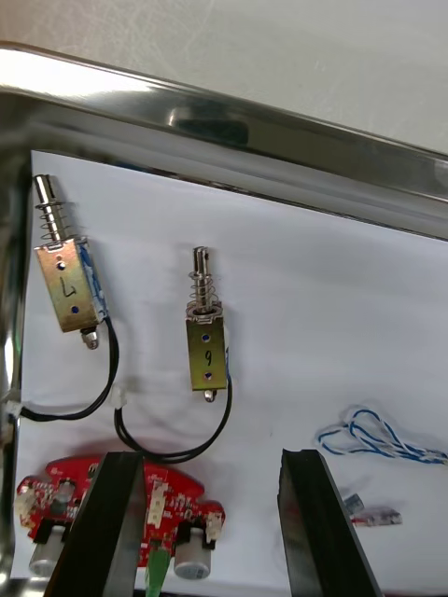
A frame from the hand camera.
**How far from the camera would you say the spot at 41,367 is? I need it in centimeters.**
The spot at 41,367 sits about 14.6 centimeters away.

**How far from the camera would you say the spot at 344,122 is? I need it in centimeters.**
The spot at 344,122 sits about 12.3 centimeters away.

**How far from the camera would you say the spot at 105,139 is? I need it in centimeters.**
The spot at 105,139 sits about 11.1 centimeters away.

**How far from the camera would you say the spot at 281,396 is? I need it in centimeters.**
The spot at 281,396 sits about 15.6 centimeters away.

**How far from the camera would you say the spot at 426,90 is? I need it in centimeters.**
The spot at 426,90 sits about 12.1 centimeters away.

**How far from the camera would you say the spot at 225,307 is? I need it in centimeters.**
The spot at 225,307 sits about 14.1 centimeters away.

